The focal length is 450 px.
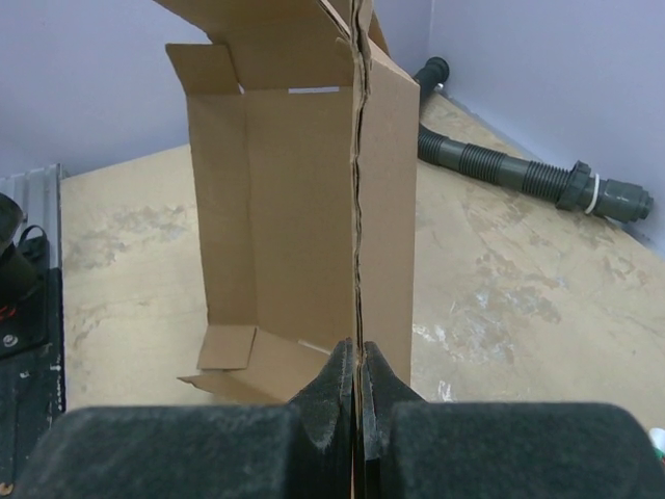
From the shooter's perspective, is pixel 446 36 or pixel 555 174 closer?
pixel 555 174

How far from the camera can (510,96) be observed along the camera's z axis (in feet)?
2.488

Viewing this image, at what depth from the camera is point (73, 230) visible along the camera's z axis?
26.95 inches

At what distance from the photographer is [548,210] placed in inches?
24.51

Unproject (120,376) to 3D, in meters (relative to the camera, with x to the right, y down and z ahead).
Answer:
(-0.229, 0.138, 0.501)

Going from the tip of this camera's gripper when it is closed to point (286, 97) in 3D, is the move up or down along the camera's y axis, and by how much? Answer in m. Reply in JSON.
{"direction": "up", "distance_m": 0.164}

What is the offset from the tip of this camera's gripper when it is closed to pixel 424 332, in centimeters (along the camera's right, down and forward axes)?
(9.5, 6.5, 35.3)

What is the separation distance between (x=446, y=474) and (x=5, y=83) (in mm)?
863

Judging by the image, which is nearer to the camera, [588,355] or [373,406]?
[373,406]

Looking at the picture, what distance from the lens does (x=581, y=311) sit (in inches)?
19.67

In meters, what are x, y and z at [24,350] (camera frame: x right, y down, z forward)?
(-0.348, 0.115, 0.530)

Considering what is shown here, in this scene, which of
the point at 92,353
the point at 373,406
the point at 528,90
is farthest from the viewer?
the point at 528,90

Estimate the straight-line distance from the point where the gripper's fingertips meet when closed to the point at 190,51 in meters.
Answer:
0.352

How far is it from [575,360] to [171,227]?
553mm

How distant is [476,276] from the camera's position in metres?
0.552

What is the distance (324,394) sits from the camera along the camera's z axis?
92 mm

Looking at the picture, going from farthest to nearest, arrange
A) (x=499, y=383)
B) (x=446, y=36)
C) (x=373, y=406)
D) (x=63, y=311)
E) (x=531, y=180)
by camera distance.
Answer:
(x=446, y=36)
(x=531, y=180)
(x=63, y=311)
(x=499, y=383)
(x=373, y=406)

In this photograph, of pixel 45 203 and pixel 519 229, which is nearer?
pixel 519 229

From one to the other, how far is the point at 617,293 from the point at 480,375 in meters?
0.209

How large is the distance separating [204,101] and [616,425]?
473 mm

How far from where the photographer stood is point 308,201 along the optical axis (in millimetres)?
428

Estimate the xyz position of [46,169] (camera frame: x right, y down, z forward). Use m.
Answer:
(-0.483, -0.134, 0.795)

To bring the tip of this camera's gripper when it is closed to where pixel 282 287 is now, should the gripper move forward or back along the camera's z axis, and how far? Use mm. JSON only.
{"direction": "forward", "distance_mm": 328}

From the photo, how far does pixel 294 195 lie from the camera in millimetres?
433

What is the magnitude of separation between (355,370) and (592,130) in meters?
0.664

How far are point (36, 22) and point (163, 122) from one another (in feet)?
0.703

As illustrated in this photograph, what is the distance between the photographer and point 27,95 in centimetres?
71.3
